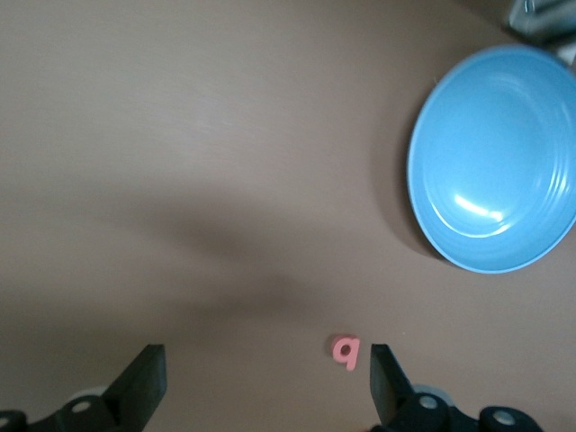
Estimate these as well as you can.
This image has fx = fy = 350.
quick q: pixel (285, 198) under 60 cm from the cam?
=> Yes.
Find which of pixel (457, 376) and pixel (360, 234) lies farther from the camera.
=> pixel (457, 376)
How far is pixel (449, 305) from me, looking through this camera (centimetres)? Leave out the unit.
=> 35.0
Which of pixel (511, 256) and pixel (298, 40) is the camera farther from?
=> pixel (511, 256)
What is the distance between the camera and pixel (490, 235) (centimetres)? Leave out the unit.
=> 34.0
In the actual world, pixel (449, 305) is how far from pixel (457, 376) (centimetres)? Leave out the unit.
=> 8.3
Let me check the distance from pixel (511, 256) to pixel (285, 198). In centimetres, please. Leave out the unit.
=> 23.1
